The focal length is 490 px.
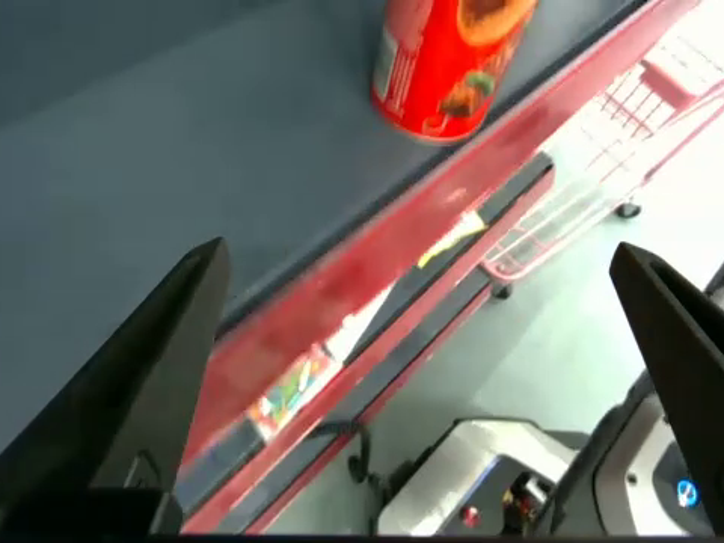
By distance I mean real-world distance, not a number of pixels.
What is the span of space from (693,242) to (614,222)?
0.850ft

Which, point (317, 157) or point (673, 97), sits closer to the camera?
point (317, 157)

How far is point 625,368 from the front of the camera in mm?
1241

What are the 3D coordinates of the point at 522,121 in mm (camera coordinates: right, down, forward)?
(94, -88, 287)

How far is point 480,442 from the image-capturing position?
0.909 metres

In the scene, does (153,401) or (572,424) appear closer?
(153,401)

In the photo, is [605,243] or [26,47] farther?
[605,243]

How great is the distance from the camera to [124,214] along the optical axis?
0.222 metres

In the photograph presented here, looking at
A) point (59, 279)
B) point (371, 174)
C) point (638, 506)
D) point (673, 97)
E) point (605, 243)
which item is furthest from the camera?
point (605, 243)

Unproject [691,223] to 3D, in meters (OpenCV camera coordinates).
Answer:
(1.026, -0.148, 1.488)

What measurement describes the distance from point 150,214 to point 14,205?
0.055m

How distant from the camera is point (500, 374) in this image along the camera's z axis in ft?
3.866

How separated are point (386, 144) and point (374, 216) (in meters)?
0.045

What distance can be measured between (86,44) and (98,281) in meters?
0.139

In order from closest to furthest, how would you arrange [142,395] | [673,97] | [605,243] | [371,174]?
[142,395] → [371,174] → [673,97] → [605,243]

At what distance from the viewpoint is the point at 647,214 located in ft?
4.865

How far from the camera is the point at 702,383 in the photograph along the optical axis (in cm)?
8.3

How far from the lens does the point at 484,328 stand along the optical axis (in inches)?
48.33

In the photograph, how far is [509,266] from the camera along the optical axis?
118.8cm

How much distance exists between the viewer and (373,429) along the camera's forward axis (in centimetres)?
106.2

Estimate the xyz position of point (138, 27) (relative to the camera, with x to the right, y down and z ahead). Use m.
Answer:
(-0.121, -0.132, 0.274)

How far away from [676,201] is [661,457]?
144.8 cm

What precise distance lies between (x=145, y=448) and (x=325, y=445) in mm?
934
